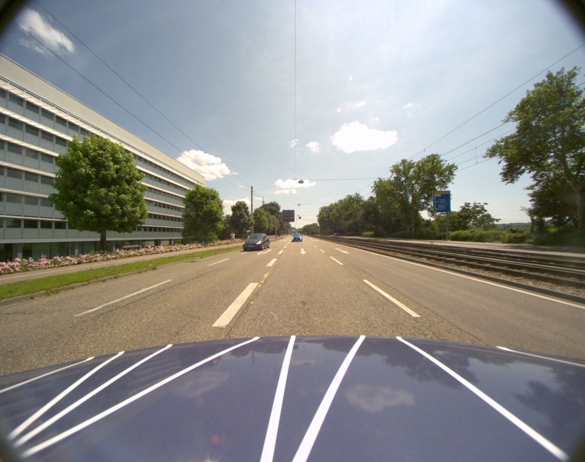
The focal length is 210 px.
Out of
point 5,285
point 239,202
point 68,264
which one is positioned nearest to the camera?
point 5,285

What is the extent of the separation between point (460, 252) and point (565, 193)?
16.9 metres

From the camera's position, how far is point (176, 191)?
64.2 metres

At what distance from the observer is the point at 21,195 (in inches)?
1126

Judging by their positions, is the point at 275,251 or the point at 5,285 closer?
the point at 5,285

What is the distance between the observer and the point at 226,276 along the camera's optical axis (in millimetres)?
8114

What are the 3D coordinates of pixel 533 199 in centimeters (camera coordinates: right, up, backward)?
(2755, 389, -2356)

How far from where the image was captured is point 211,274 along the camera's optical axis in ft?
28.1

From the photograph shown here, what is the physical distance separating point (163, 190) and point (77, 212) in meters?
52.1

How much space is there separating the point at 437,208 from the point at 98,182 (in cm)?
3994

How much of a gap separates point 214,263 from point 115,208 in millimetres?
7557

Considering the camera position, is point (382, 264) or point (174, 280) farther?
point (382, 264)

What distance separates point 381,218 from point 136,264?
56.0 metres

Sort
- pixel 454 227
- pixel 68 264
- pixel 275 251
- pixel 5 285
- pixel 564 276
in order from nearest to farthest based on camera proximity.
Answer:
1. pixel 564 276
2. pixel 5 285
3. pixel 68 264
4. pixel 275 251
5. pixel 454 227

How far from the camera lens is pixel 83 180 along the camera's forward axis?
12438 mm

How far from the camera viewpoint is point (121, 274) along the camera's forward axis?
8.47m

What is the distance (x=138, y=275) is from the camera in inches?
346

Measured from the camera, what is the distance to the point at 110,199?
12852 millimetres

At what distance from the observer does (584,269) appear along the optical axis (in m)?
8.19

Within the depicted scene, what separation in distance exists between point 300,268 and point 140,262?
391 inches

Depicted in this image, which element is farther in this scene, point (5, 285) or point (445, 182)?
point (445, 182)

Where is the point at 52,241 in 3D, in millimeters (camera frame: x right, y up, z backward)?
(-37758, -1209, -32233)

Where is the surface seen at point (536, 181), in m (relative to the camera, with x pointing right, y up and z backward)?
(26.54, 5.66, -22.43)
